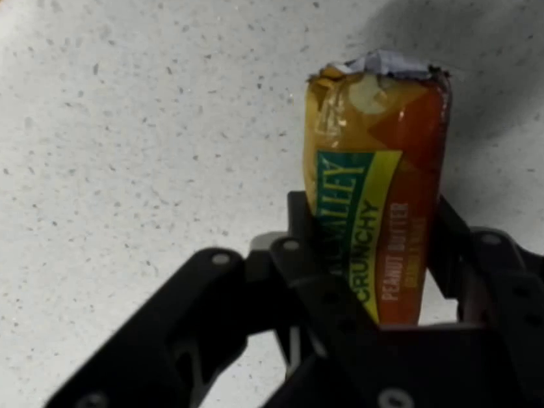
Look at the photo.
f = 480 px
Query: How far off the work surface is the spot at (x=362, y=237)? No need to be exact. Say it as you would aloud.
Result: seven centimetres
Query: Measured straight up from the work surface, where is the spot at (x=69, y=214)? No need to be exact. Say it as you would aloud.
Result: zero centimetres
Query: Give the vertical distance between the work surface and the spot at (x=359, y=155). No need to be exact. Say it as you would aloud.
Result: seven centimetres
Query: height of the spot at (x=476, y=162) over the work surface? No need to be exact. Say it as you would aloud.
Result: zero centimetres
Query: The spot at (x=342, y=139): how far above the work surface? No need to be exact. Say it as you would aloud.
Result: seven centimetres
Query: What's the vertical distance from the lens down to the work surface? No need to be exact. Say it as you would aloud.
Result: nineteen centimetres
